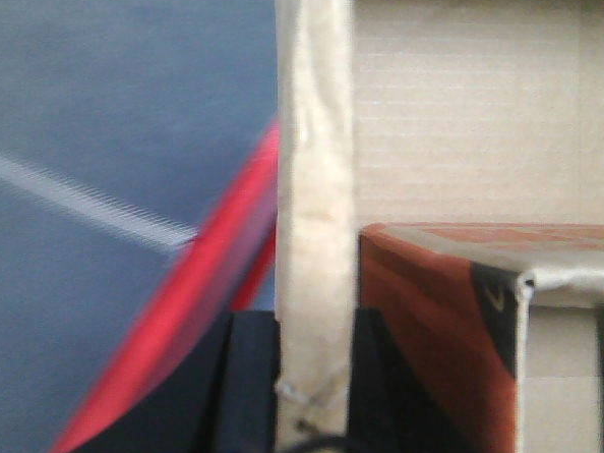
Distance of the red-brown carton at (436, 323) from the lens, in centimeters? That's 12.8 cm.
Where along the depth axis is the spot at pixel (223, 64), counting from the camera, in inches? Approximately 23.2 in.
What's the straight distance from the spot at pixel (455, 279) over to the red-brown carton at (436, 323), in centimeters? About 1.6 cm, straight-line.
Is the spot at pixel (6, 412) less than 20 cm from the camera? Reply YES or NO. NO
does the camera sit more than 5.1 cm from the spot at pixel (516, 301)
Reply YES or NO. YES
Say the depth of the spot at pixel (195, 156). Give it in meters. 0.532 m, roughly.
